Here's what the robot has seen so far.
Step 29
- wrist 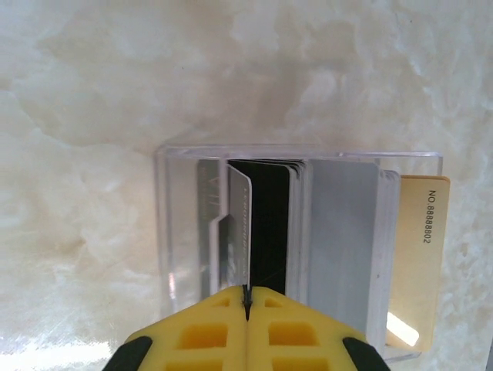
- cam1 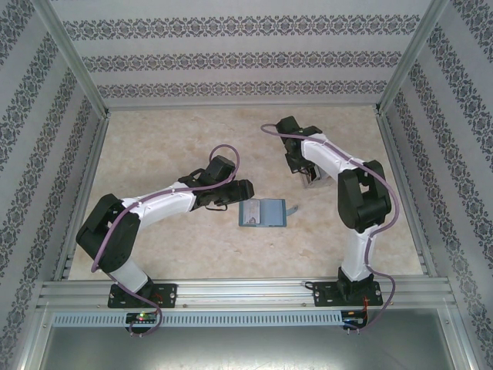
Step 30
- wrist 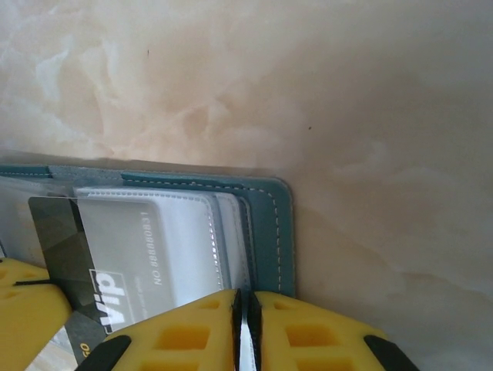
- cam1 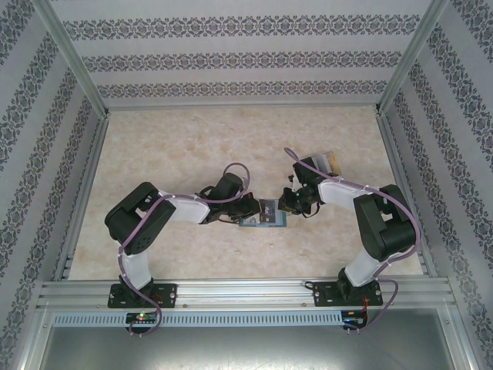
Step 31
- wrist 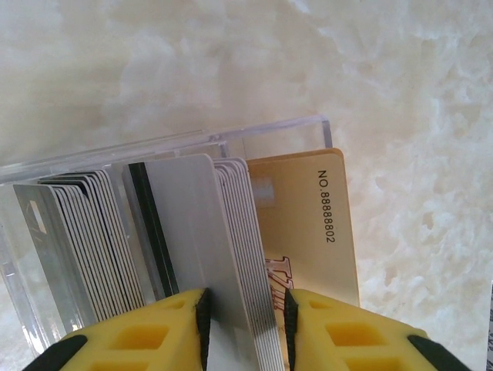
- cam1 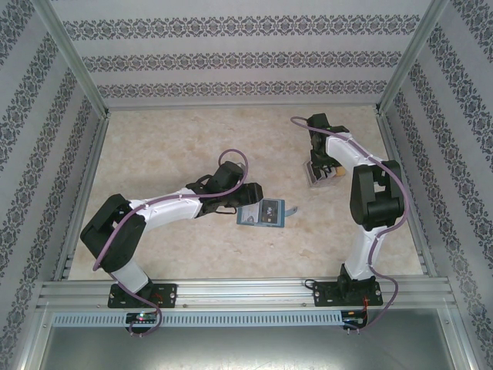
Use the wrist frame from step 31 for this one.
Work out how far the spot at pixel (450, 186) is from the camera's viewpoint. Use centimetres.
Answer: 21.8 centimetres
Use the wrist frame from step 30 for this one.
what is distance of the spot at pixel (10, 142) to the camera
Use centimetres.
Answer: 13.3 centimetres
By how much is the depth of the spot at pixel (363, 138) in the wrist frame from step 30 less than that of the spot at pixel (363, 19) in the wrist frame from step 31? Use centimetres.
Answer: 10.6 centimetres
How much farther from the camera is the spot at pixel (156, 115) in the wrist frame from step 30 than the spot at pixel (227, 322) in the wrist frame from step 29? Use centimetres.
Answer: 2.1 centimetres
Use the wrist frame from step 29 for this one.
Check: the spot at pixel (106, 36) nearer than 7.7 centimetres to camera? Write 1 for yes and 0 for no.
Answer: 0
